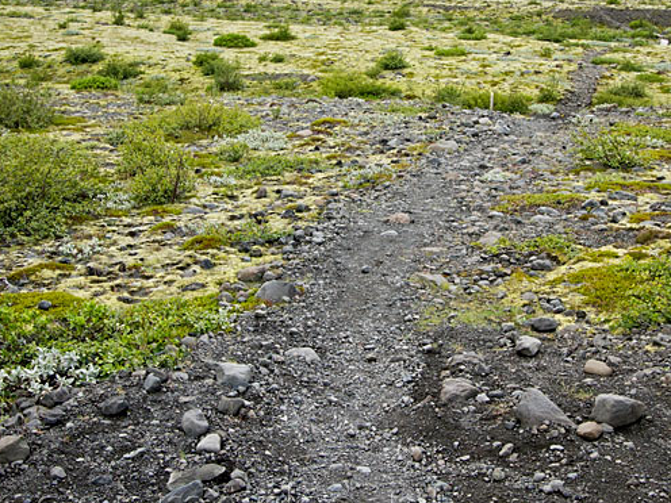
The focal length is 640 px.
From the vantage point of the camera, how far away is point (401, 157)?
44.2 ft

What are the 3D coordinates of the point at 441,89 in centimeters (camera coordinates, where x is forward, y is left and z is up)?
(1920, -327, 497)

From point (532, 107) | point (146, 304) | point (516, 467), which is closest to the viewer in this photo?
point (516, 467)

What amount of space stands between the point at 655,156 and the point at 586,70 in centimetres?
1153

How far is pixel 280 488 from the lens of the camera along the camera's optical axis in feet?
15.7

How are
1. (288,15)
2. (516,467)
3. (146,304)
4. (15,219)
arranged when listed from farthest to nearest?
1. (288,15)
2. (15,219)
3. (146,304)
4. (516,467)

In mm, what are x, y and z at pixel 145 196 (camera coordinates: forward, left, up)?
(10978, 3163, 928)

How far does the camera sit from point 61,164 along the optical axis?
1116cm

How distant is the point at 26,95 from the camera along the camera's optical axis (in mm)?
17580

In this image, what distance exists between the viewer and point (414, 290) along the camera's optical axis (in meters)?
7.74

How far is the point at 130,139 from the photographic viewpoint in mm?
13900

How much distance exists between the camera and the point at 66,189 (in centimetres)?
1058

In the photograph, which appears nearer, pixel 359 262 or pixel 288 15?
pixel 359 262

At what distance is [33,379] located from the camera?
5.84 metres

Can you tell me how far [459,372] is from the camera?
6019 mm

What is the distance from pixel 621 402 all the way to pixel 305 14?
41.6m

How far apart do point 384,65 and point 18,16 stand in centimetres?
2707

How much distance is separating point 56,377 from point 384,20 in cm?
3602

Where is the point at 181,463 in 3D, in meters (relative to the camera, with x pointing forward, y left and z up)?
(5.00, 1.15, -1.59)

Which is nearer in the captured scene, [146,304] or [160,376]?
[160,376]

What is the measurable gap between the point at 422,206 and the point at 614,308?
174 inches

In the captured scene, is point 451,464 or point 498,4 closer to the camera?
point 451,464

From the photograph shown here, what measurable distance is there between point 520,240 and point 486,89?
1207 centimetres
